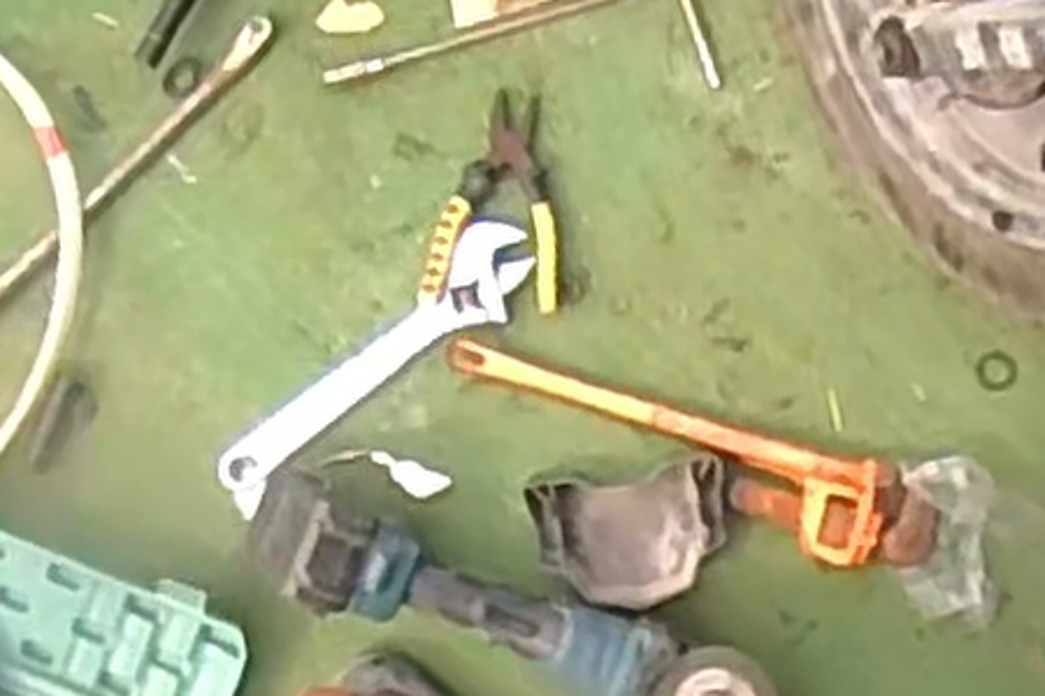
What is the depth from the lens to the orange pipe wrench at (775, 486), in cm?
123.1
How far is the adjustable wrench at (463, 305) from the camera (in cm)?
125.5
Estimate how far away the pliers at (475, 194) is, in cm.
125.9
